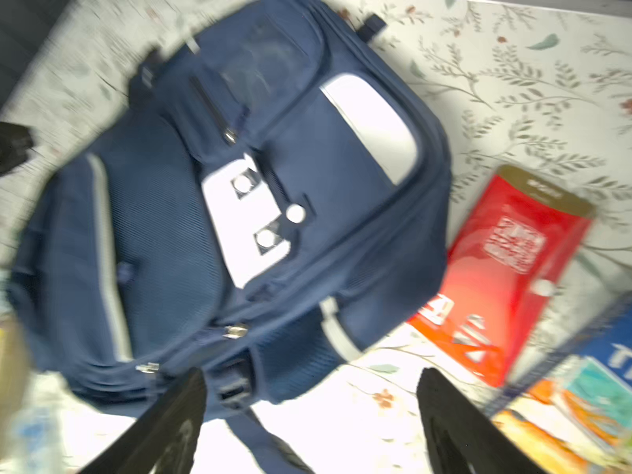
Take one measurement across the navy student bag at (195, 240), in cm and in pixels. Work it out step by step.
Real span ≈ 43.6 cm
Edge pixels: (26, 337), (428, 109)
Span in the image = sqrt((428 - 26)^2 + (337 - 109)^2) = 462 px
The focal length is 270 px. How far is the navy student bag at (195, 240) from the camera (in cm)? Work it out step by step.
Distance = focal length * real span / span in the image = 270 * 43.6 / 462 = 25.5 cm
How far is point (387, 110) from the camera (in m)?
0.210
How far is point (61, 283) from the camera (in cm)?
28.1
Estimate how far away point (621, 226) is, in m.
0.213
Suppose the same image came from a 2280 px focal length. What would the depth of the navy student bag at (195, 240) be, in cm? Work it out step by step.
Distance = focal length * real span / span in the image = 2280 * 43.6 / 462 = 215.2 cm
